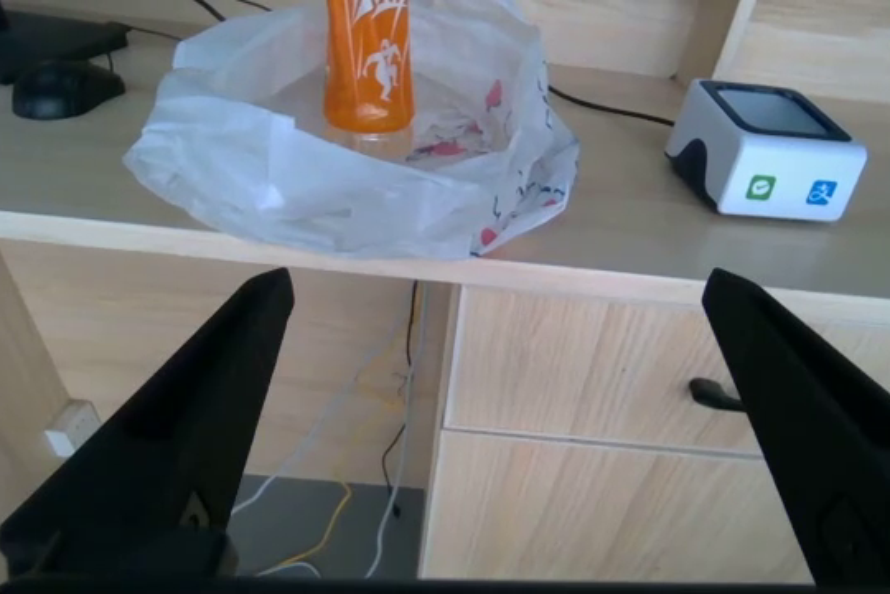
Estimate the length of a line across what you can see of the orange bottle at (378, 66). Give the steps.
Physical span ≈ 5.5 cm
Endpoints: (328, 66), (409, 66)
Span in the image = 409 - 328 = 81 px
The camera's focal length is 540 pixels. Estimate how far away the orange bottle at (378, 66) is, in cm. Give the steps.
Distance from the camera = focal length · physical span / span in the image = 540 · 5.5 / 81 = 36.7 cm
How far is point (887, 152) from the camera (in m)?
0.51
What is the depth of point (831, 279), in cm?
31.0
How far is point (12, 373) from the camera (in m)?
0.92
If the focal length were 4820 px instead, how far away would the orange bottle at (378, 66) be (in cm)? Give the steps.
Distance from the camera = focal length · physical span / span in the image = 4820 · 5.5 / 81 = 327.3 cm
